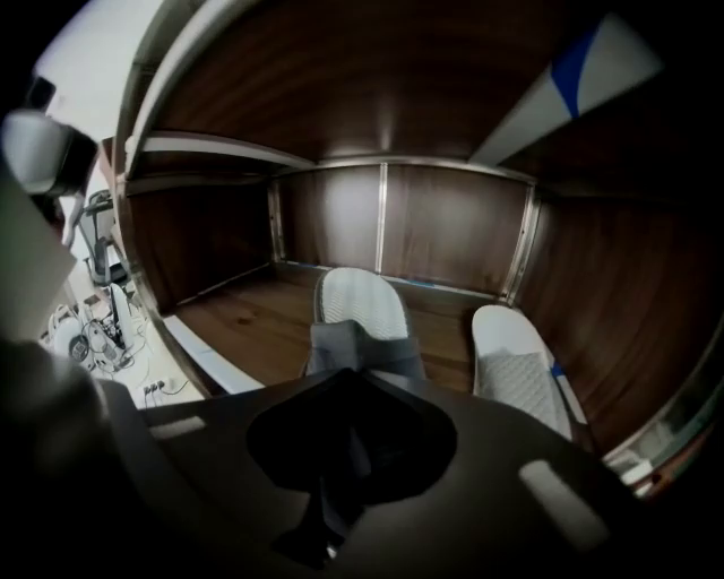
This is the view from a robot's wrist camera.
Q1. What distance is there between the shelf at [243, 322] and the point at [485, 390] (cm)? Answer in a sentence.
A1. A straight line from the shelf at [243, 322] to the point at [485, 390] would be 35.8 cm long.

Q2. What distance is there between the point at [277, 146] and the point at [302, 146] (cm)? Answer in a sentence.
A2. A straight line from the point at [277, 146] to the point at [302, 146] would be 4.9 cm long.

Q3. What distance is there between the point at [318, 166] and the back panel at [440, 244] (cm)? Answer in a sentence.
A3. A straight line from the point at [318, 166] to the back panel at [440, 244] would be 38.2 cm long.

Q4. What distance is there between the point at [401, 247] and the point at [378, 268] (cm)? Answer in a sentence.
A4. A straight line from the point at [401, 247] to the point at [378, 268] would be 8.8 cm long.

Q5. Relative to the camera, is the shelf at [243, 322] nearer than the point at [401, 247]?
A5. yes

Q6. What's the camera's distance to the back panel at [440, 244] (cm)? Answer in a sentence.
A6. The depth of the back panel at [440, 244] is 39.2 cm.

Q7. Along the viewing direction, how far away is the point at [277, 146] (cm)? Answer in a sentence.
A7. The distance between the camera and the point at [277, 146] comes out to 25.3 cm.

